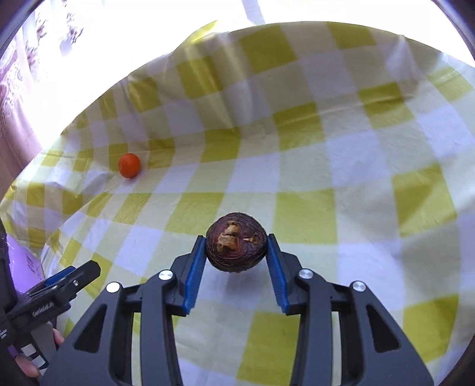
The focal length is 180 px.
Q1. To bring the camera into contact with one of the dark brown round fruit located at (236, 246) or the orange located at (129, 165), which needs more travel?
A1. the orange

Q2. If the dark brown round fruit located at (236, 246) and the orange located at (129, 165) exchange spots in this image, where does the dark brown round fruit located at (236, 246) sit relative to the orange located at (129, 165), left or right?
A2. left

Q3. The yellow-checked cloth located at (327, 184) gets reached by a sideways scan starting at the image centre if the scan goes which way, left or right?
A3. right

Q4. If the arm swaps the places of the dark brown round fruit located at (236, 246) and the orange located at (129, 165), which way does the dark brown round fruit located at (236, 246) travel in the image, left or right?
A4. left

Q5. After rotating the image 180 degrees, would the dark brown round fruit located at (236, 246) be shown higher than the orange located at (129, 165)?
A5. yes

